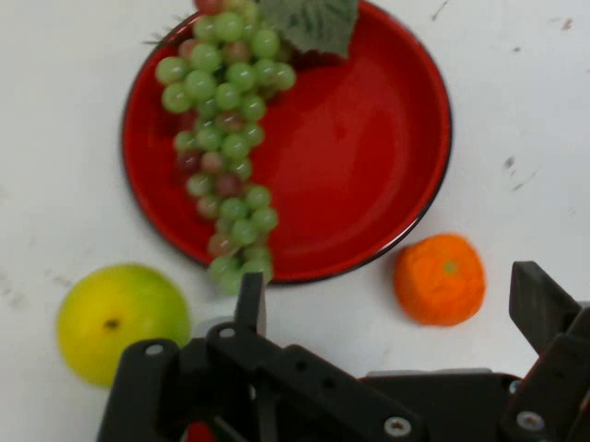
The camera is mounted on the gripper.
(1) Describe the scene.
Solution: A red plate with a dark rim sits on a marked white surface, with a bunch of green and reddish grapes draped over its left side. A yellow-green round fruit and a small orange fruit lie off the plate. A black gripper reaches in from the bottom of the view.
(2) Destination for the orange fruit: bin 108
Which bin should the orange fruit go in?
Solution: The orange fruit should go in bin 108.
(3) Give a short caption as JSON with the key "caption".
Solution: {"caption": "Fruit and a red plate on a white surface, seen past a black gripper"}
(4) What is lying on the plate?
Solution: A bunch of grapes
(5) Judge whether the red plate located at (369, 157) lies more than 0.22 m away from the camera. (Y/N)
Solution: Y
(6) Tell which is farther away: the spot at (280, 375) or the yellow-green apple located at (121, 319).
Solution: The yellow-green apple located at (121, 319) is the more distant one.
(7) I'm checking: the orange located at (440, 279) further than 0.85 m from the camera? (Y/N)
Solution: N
